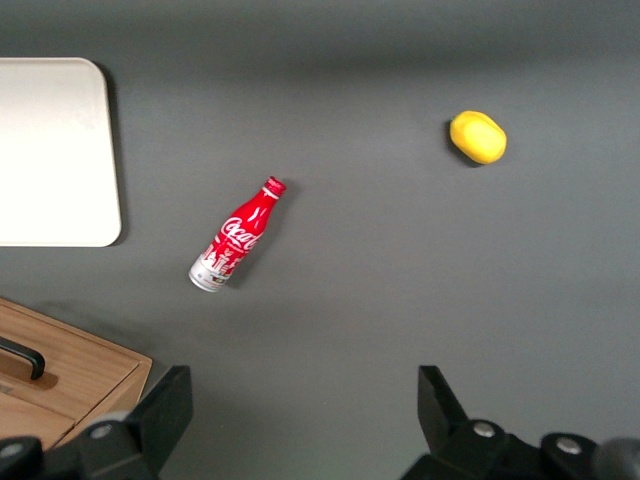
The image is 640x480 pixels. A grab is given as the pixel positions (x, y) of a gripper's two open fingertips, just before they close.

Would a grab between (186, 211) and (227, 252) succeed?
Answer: No

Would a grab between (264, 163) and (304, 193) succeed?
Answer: No

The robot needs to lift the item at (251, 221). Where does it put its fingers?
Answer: [[221, 218], [260, 248]]

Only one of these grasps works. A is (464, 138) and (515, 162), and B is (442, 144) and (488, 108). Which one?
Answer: B

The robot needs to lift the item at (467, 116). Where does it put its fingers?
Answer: [[455, 157], [494, 119]]

